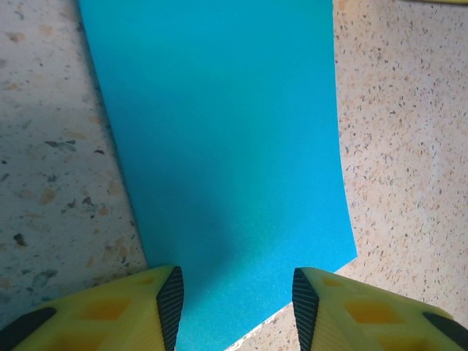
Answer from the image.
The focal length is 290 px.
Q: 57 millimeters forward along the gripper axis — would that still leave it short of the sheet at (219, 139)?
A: No.
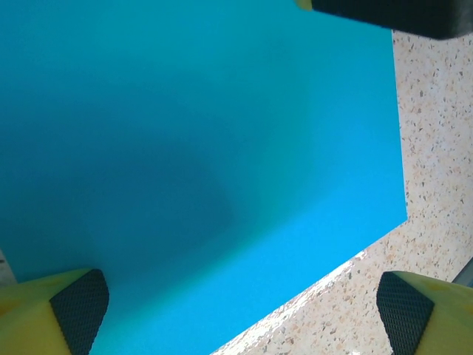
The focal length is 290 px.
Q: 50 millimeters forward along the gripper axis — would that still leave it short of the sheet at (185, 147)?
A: No.
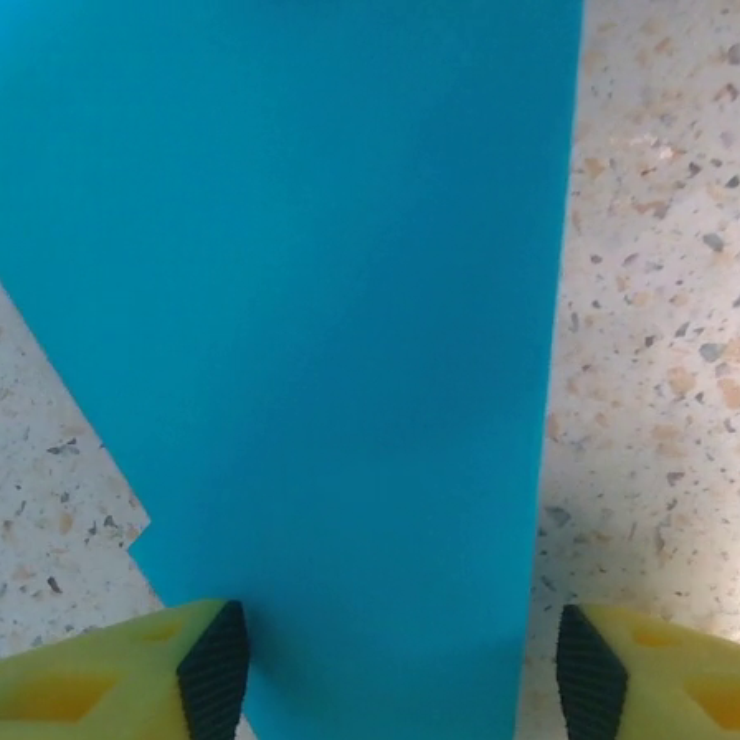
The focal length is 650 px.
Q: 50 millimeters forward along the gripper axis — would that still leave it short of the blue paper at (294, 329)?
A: No.
